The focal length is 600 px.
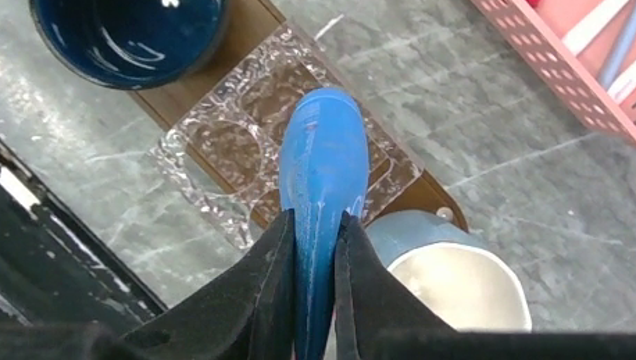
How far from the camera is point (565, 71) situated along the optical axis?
0.352m

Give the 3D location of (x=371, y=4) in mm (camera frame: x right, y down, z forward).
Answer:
(35, -116, 391)

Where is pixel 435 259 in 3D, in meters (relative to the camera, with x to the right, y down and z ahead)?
(0.055, 0.036, 0.280)

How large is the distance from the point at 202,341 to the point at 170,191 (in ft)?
1.118

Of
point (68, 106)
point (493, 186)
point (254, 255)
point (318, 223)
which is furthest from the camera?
point (493, 186)

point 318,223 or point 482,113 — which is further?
point 482,113

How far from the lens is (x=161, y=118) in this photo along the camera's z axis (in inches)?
14.78

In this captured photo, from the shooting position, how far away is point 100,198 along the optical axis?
40.1 centimetres

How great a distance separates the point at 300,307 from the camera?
126mm

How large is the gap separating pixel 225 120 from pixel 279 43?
45 mm

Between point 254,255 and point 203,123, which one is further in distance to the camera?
point 203,123

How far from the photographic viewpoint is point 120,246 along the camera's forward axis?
408 mm

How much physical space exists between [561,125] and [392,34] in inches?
5.37

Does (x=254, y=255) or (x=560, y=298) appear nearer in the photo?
(x=254, y=255)

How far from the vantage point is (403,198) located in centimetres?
38.5

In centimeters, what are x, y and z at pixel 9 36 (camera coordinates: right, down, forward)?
(-19.4, -9.0, 38.0)

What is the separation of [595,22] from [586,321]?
0.216 m

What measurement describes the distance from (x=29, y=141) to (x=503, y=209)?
321 millimetres

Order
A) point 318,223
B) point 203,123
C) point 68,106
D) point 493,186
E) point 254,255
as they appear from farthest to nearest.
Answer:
point 493,186 → point 68,106 → point 203,123 → point 318,223 → point 254,255

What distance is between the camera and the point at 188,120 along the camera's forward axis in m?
0.292

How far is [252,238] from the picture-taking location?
0.992ft

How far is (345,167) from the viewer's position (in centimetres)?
15.6
